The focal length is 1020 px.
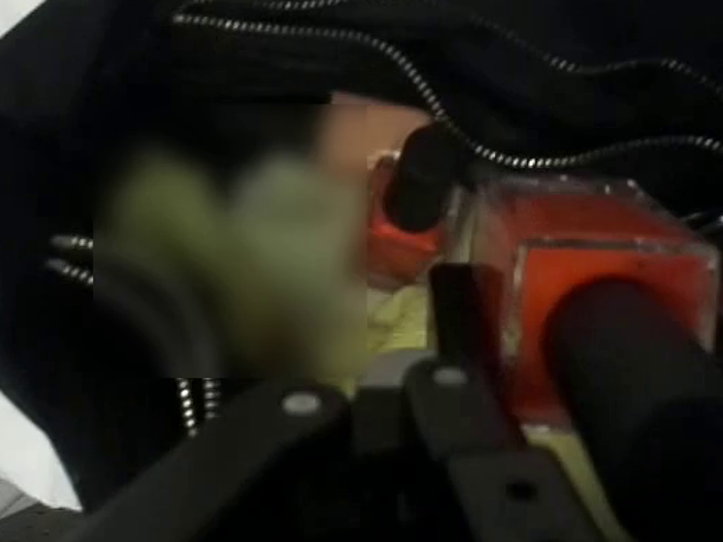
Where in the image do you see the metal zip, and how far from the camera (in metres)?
(679,142), 0.253 metres

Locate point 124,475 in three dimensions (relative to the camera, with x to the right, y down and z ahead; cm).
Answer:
(-5.4, 4.7, 23.9)

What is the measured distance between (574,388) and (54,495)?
0.41 meters

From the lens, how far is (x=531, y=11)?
23.4cm

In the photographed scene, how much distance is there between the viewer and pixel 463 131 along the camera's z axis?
275mm

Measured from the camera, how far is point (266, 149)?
0.33 metres

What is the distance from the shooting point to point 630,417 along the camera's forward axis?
0.11 m

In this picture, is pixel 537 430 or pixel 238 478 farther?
pixel 537 430

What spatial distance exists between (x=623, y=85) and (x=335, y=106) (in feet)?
0.31

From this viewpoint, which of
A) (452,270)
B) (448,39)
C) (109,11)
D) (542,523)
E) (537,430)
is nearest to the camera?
(542,523)

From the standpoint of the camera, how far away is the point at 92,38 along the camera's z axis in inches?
9.24

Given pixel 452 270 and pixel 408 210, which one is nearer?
pixel 452 270

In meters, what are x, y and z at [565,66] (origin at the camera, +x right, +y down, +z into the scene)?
(0.050, -0.051, 0.247)

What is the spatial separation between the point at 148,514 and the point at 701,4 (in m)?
0.17

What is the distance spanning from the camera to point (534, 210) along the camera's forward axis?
156 mm

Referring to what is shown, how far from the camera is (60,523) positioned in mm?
1068

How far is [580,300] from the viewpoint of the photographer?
0.448ft

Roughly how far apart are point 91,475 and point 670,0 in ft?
0.55
